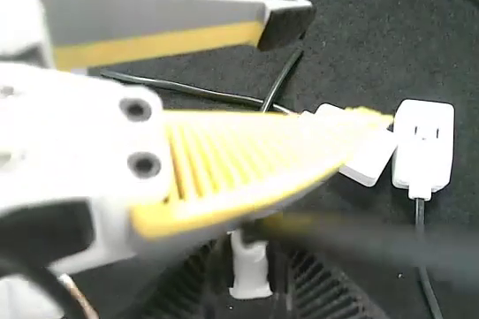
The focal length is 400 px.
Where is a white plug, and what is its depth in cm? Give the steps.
Pixel: (422, 129)
Edges: (421, 198), (424, 101)
Apparent size = sqrt((424 - 421)^2 + (198 - 101)^2) = 97 px
Actual size ≈ 5.8 cm
Distance from the camera = focal length * actual size / apparent size = 400 * 5.8 / 97 = 23.9 cm
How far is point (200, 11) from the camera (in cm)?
10.8
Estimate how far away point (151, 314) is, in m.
0.093
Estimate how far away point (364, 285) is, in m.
0.224
